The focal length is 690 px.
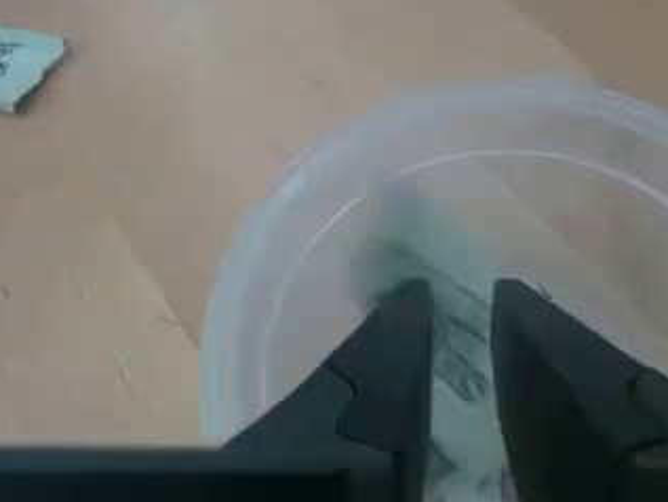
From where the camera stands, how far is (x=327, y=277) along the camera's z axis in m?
0.13

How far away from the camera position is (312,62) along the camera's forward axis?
21.7 cm

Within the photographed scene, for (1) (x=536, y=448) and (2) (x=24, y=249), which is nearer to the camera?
(1) (x=536, y=448)

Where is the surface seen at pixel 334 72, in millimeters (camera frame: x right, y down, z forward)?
(0, -56, 214)

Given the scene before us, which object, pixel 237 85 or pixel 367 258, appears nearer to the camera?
pixel 367 258

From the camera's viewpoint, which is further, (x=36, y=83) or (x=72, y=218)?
(x=36, y=83)

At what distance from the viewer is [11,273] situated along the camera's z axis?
0.20m

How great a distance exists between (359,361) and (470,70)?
0.505 feet

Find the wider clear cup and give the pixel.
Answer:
(654, 292)

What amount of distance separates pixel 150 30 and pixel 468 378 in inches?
6.63

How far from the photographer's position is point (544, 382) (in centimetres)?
7.7

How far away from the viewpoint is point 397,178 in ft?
0.44

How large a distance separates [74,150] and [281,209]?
113 mm

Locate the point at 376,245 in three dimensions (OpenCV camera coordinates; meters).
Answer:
(0.008, -0.001, 0.132)

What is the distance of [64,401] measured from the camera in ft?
0.58

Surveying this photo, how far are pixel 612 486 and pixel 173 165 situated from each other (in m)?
0.17

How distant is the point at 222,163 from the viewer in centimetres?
20.4

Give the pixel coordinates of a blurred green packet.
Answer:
[458,258]

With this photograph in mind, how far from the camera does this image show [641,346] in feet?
0.48
